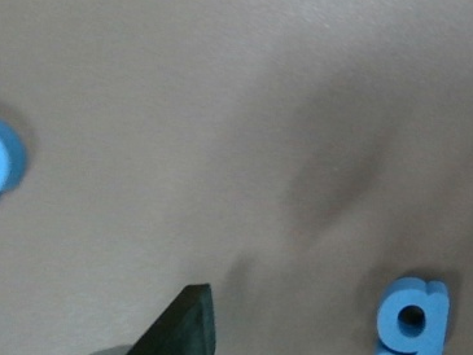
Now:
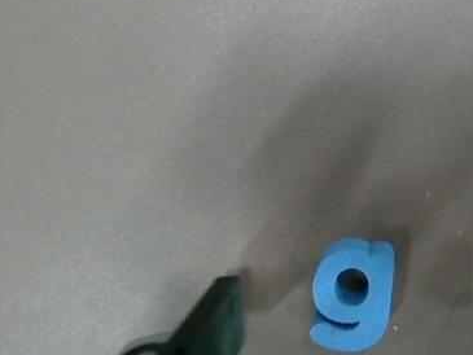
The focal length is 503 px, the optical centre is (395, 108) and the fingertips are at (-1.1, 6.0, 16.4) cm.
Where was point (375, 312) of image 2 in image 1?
[431, 343]
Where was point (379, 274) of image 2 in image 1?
[435, 310]
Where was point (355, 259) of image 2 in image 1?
[415, 297]
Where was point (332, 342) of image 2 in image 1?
out of view
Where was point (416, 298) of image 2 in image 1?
[465, 331]
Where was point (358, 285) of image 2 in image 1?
[416, 320]
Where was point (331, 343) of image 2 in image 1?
out of view
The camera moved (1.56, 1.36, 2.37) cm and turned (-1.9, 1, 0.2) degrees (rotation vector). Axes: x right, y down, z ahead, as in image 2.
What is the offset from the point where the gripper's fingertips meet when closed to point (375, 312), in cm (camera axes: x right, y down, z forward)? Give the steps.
Match in image 1: (431, 343)
Lens distortion: small
With the camera's turn undone = (431, 343) rotated by (1.9, -1, -0.2) degrees = (422, 323)
Parallax in x = 422 − 375 = 47 px
Pixels from centre = 422 − 395 = 27 px
Depth = (focal length × move right − pixels from centre × move ahead) ÷ parallax = (503 × 1.56 − 27 × 2.37) ÷ 47 = (784.68 − 63.99) ÷ 47 = 720.69 ÷ 47 = 15.3 cm
Right of the camera = (x − centre x) × depth ÷ focal length = (375 − 395) × 15.3 ÷ 503 = -0.6 cm
Down from the camera = (y − centre y) × depth ÷ focal length = (312 − 108) × 15.3 ÷ 503 = 6.2 cm
From the fingertips = (right, down, depth) − fingertips = (-0.6, 6.2, 15.3) − (-1.1, 6.0, 16.4) = (0.5, 0.2, -1.1) cm
Is that point where the fingertips would close? yes
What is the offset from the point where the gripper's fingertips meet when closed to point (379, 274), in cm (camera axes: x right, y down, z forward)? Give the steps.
Match in image 1: (435, 310)
Lens distortion: small
With the camera's turn undone = (435, 310) rotated by (1.9, -1, -0.2) degrees = (426, 291)
Parallax in x = 426 − 379 = 47 px
Pixels from centre = 426 − 395 = 31 px
Depth = (focal length × move right − pixels from centre × move ahead) ÷ parallax = (503 × 1.56 − 31 × 2.37) ÷ 47 = (784.68 − 73.47) ÷ 47 = 711.21 ÷ 47 = 15.1 cm
Right of the camera = (x − centre x) × depth ÷ focal length = (379 − 395) × 15.1 ÷ 503 = -0.5 cm
Down from the camera = (y − centre y) × depth ÷ focal length = (274 − 108) × 15.1 ÷ 503 = 5.0 cm
From the fingertips = (right, down, depth) − fingertips = (-0.5, 5.0, 15.1) − (-1.1, 6.0, 16.4) = (0.6, -1.0, -1.3) cm
Is that point where the fingertips would close? maybe
